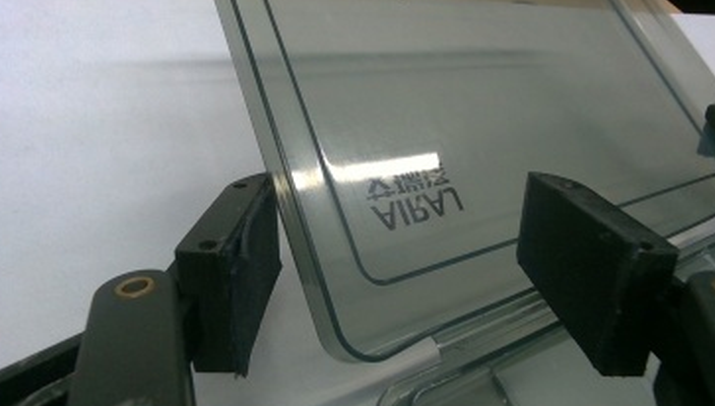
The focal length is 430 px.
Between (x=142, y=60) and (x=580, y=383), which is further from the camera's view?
(x=142, y=60)

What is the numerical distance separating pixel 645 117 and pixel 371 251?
0.203 m

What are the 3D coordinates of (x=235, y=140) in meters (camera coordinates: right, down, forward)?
(-0.041, -0.021, 0.142)

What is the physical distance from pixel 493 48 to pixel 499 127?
0.211ft

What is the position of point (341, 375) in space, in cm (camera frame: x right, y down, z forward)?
(-0.4, 4.3, 10.7)

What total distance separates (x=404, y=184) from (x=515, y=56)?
129 millimetres

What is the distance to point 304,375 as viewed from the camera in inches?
4.13

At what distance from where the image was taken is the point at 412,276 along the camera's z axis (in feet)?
0.384

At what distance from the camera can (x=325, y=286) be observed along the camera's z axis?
0.343ft

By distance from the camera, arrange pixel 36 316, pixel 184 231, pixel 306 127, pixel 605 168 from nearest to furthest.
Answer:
pixel 36 316 < pixel 184 231 < pixel 306 127 < pixel 605 168

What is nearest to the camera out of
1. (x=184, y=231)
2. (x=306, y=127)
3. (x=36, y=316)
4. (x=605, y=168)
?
(x=36, y=316)

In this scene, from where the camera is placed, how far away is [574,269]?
77 millimetres

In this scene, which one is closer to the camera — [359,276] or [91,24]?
[359,276]

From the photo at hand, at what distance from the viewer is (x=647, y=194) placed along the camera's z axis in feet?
0.623

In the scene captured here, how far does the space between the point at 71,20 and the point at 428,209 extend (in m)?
0.143

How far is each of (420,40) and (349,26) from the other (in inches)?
1.43

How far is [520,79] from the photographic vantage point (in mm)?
215

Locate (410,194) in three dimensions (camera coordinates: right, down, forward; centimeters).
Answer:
(1.8, -0.3, 14.2)

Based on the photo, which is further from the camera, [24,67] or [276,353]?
[24,67]

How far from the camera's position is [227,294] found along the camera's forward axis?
6.4 cm

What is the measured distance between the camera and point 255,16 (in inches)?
7.11

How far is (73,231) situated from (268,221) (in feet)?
0.197

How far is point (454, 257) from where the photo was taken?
0.420 feet
